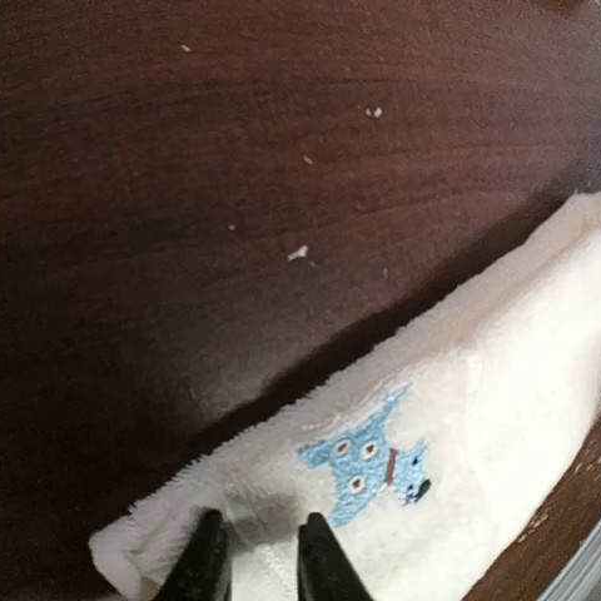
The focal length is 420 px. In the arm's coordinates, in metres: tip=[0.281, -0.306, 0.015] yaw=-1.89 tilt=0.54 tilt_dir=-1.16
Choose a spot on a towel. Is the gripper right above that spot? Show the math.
Towel: at (430, 447)
Where the gripper would land: (262, 530)
Error right in the image ~ 0.054 m
Error up in the image ~ 0.012 m
Image right, in the arm's axes = (cos(yaw), sin(yaw)) = (cos(-1.89), sin(-1.89)) = (-0.314, -0.949)
Image up, in the arm's axes = (-sin(yaw), cos(yaw)) = (0.949, -0.314)
Move = error right * image right + error up * image up = 0.054 * (-0.314, -0.949) + 0.012 * (0.949, -0.314) = (-0.006, -0.055) m
Goal = tip + move = (0.281, -0.306) + (-0.006, -0.055) = (0.275, -0.361) m
Distance to move = sqrt((-0.006)**2 + (-0.055)**2) = 0.055 m
Lined up (within 0.02 m)? 0.055 >= 0.02, so no
